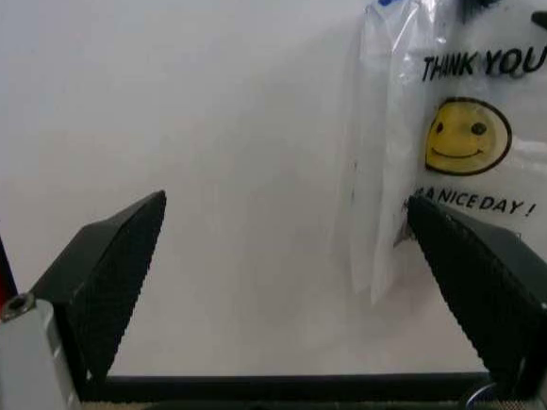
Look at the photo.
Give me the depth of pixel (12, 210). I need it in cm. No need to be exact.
approximately 52 centimeters
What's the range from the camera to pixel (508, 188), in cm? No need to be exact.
approximately 44 centimeters
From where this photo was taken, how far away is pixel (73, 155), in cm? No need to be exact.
approximately 49 centimeters
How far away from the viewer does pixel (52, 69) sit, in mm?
approximately 457 millimeters
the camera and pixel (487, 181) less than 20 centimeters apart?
no
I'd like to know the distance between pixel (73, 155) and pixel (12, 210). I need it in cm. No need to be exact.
approximately 15 centimeters
